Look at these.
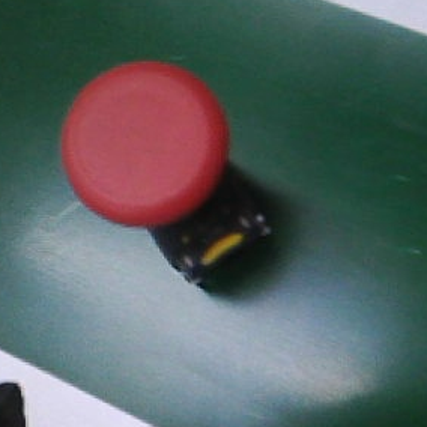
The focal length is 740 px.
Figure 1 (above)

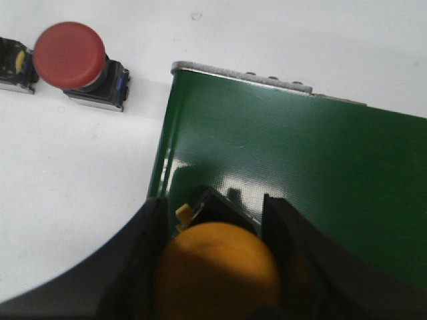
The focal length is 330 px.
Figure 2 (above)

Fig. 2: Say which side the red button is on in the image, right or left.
Left
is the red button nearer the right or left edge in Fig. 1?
Left
